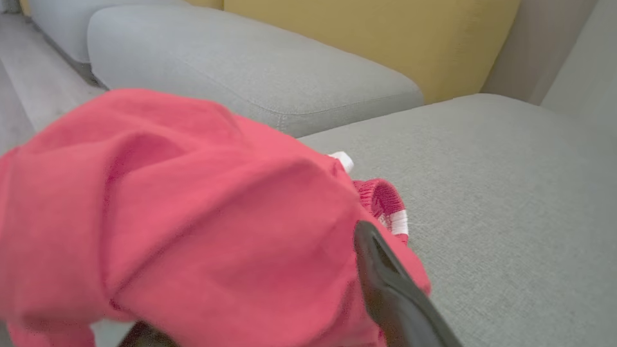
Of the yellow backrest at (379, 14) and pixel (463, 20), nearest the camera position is pixel (463, 20).
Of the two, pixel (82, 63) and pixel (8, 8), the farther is pixel (8, 8).
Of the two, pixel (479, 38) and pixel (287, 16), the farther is pixel (287, 16).
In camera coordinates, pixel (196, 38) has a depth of 85.9cm.
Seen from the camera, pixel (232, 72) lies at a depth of 70.1cm.
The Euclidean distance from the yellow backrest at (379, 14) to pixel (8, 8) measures 326.2cm.
